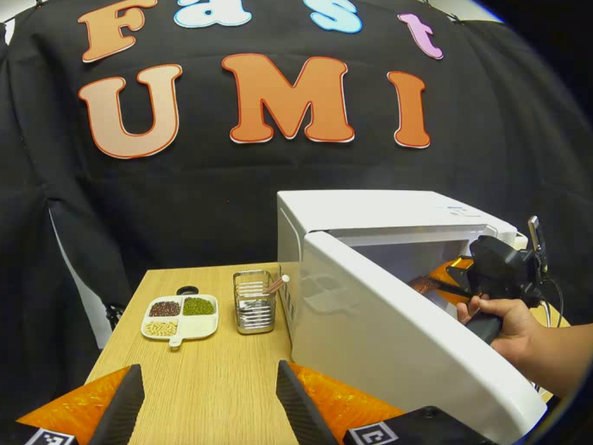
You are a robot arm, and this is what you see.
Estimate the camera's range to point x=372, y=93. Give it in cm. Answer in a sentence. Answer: Point x=372, y=93 is at a depth of 76.0 cm.
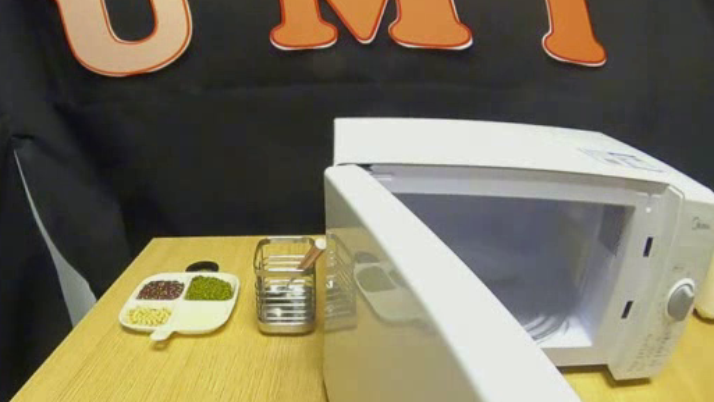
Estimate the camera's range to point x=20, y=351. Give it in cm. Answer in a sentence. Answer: Point x=20, y=351 is at a depth of 73.4 cm.
